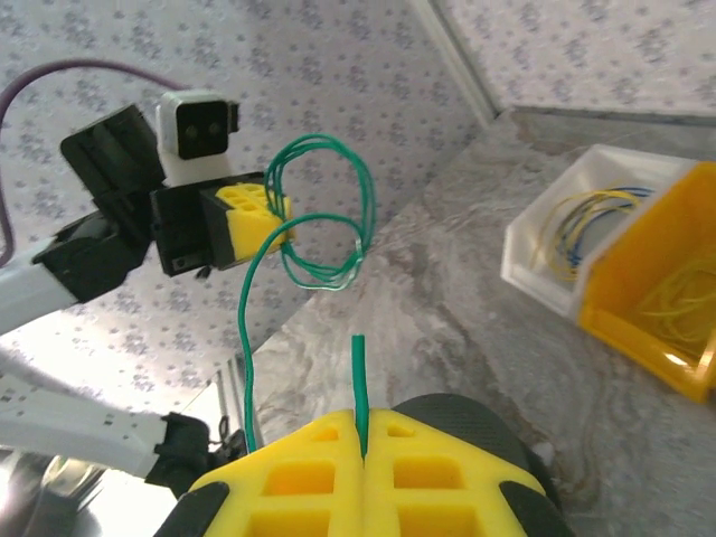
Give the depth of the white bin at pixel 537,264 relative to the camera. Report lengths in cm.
About 51.9 cm

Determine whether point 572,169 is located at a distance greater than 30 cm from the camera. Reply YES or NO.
YES

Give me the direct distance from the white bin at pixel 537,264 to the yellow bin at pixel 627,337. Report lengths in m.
About 0.158 m

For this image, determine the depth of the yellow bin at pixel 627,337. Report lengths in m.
About 0.376 m

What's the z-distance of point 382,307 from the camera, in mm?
About 691 mm

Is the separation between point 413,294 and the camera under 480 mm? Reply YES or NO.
NO

